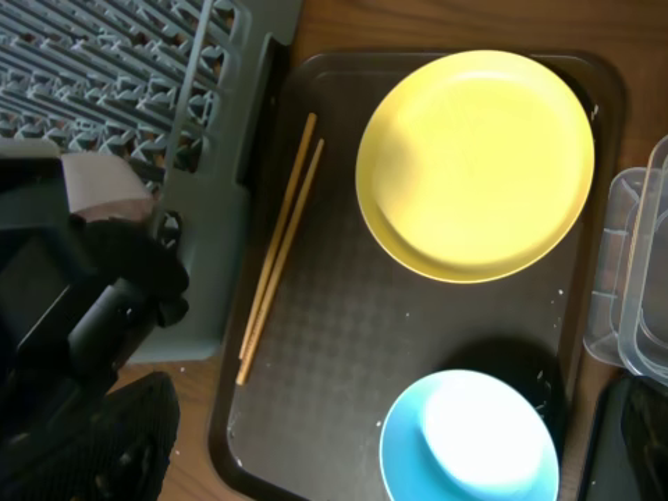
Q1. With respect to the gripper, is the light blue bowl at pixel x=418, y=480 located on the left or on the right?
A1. Horizontally, the light blue bowl at pixel x=418, y=480 is offset from the gripper to the right.

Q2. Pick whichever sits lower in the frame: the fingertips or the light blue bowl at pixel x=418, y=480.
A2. In the frame, the light blue bowl at pixel x=418, y=480 appears lower than the fingertips.

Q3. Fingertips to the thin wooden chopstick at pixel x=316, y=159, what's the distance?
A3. Distance from the fingertips to the thin wooden chopstick at pixel x=316, y=159: 35.2 cm.

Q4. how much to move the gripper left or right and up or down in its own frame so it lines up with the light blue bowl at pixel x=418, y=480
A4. To center the light blue bowl at pixel x=418, y=480 on the tool axis, the gripper moves 1.7 cm right and 22.8 cm down.

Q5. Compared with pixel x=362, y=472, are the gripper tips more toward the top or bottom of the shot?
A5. The gripper tips are nearer the top of the shot than pixel x=362, y=472.

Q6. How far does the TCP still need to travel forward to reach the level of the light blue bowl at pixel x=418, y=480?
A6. The forward offset of the light blue bowl at pixel x=418, y=480 from the gripper's fingertips along the approach axis is 16.3 cm.

